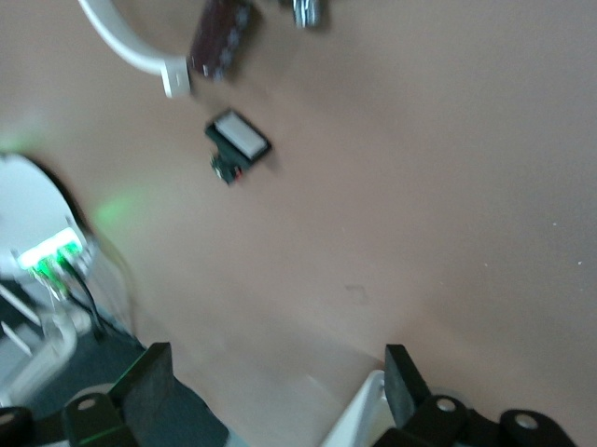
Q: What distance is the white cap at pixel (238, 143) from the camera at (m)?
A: About 0.29 metres.
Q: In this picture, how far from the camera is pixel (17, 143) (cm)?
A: 50 centimetres.
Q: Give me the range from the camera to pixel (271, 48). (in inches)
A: Roughly 11 inches.
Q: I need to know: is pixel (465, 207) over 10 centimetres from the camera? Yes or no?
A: yes
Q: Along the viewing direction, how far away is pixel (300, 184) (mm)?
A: 323 millimetres or so.
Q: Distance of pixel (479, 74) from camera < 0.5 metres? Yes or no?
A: yes
